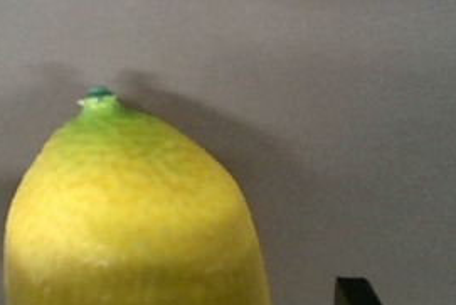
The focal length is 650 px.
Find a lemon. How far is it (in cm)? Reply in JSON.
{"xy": [132, 248], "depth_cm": 13.7}
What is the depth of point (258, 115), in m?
0.180
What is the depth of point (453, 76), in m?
0.177
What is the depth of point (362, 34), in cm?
17.4
